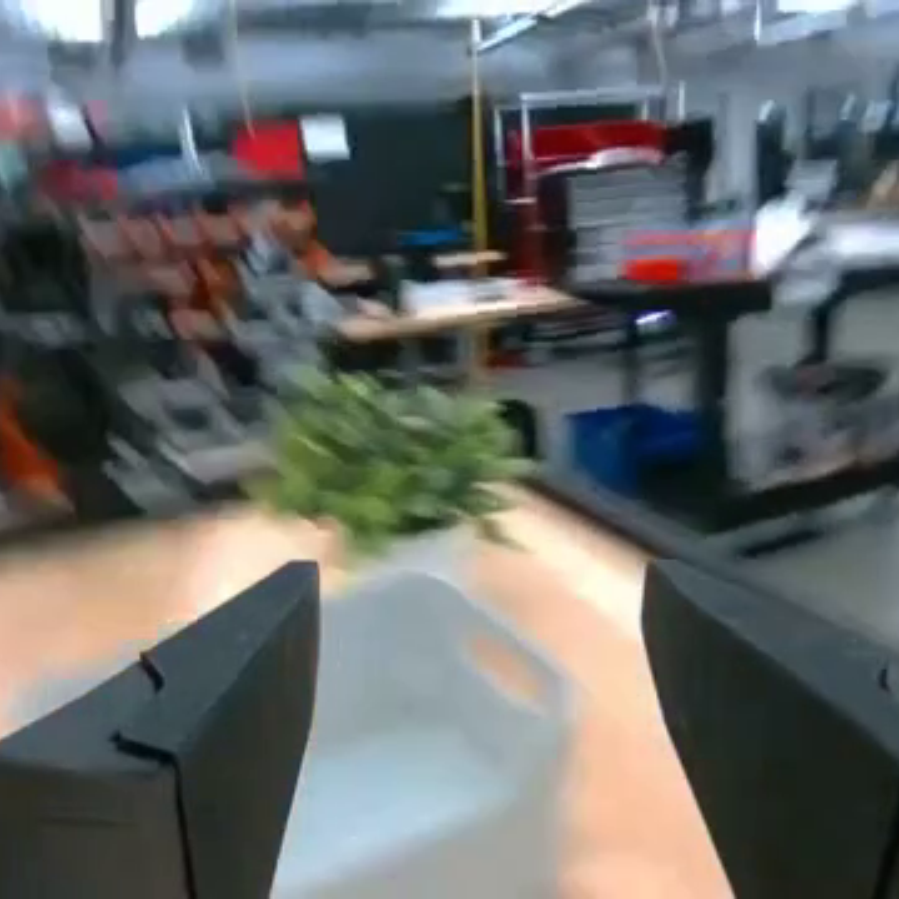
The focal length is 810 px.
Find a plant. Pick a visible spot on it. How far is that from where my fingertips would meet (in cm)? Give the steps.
Where the fingertips would meet: pixel (478, 591), depth: about 10.9 cm
Plant: pixel (393, 458), depth: about 44.7 cm
Forward = object depth - fingertip depth = 44.7 - 10.9 = 33.8 cm
Right of the fingertips: about -1.4 cm
Down from the fingertips: about -1.6 cm
Total distance = sqrt(forward^2 + right^2 + down^2) = sqrt(33.8^2 + (-1.4)^2 + (-1.6)^2) = 33.9 cm
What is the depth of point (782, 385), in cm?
232.0
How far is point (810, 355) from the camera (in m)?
2.33
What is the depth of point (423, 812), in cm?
34.5
